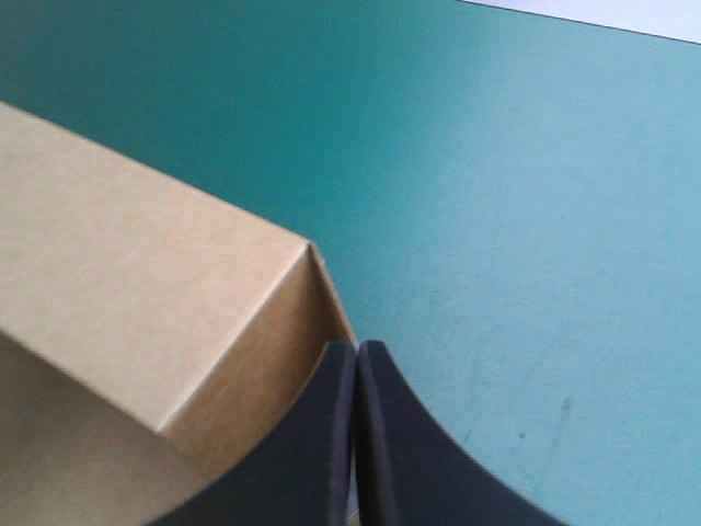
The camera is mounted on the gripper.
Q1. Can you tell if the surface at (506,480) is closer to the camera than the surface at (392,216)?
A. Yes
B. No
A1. A. Yes

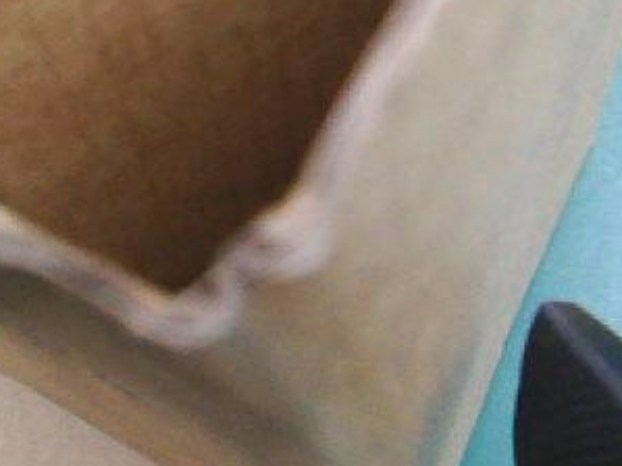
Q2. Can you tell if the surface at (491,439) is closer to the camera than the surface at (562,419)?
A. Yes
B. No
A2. B. No

